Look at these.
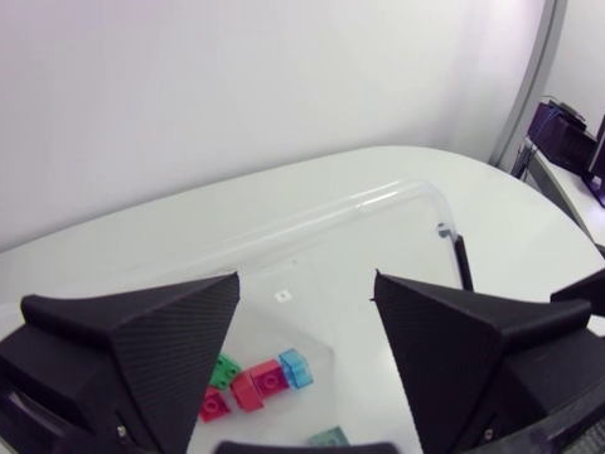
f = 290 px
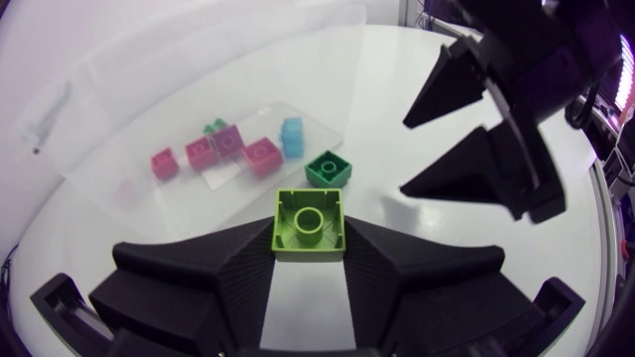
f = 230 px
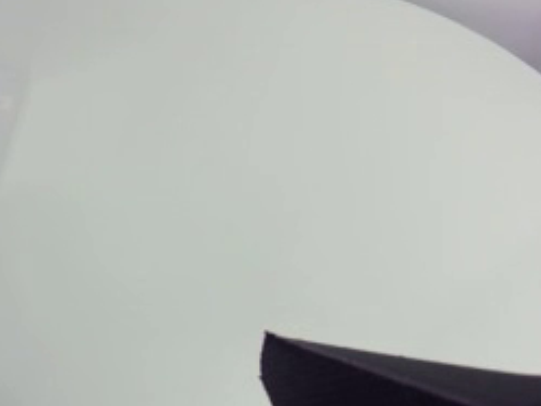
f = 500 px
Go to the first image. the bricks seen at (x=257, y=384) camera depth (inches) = 9.8
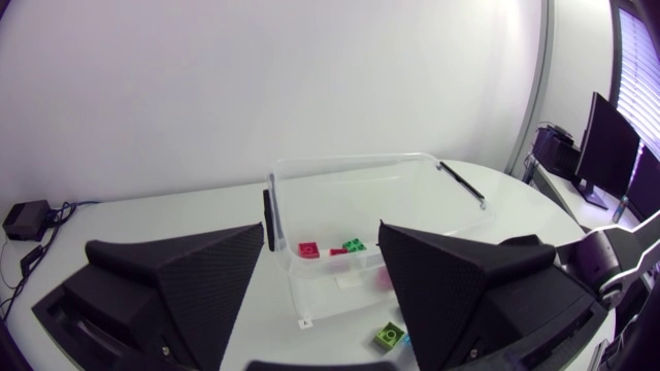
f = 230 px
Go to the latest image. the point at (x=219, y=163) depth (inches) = 20.7
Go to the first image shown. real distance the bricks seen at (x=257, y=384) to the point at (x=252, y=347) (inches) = 2.5
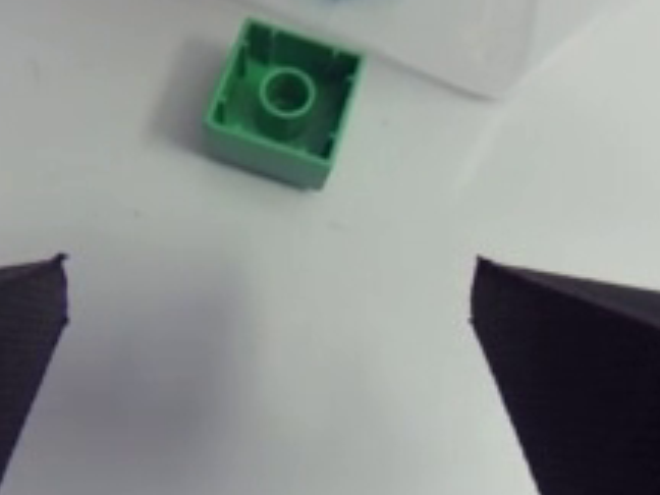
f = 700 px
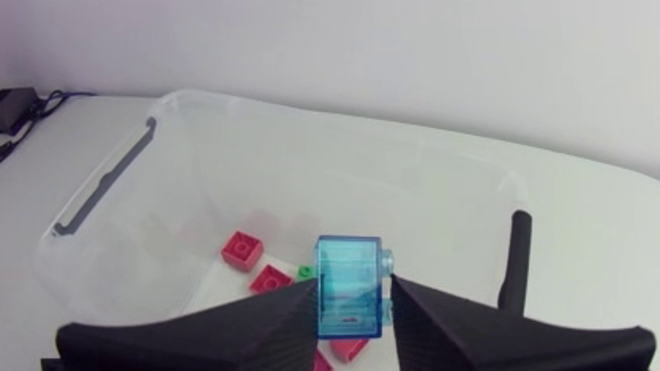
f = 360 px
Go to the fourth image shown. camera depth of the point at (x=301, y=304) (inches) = 12.1
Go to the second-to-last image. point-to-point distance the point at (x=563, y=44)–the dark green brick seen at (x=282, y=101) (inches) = 3.7
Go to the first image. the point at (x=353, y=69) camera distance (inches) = 20.2
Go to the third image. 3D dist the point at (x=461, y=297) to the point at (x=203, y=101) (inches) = 9.7
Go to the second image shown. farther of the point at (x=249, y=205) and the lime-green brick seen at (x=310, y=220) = point at (x=249, y=205)
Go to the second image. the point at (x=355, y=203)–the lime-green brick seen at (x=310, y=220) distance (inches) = 4.1
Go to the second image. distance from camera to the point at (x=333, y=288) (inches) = 5.9
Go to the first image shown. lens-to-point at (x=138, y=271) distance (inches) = 14.0
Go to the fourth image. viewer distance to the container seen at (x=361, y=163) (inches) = 14.1
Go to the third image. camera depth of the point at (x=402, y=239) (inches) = 14.0
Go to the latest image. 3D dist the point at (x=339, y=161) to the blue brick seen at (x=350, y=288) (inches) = 6.0
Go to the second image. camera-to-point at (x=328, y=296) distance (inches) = 5.7
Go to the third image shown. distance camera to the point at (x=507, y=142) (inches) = 18.5
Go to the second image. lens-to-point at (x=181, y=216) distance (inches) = 6.0
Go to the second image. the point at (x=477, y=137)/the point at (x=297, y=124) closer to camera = point at (x=477, y=137)
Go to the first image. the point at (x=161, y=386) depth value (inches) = 2.2
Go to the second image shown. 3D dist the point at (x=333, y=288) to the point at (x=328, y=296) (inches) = 0.3
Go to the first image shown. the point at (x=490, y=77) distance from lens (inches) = 30.6
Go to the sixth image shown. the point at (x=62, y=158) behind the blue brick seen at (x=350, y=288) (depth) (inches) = 16.0
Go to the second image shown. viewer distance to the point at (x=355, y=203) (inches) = 7.9
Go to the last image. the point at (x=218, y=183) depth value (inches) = 12.5
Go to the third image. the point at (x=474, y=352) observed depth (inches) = 12.5
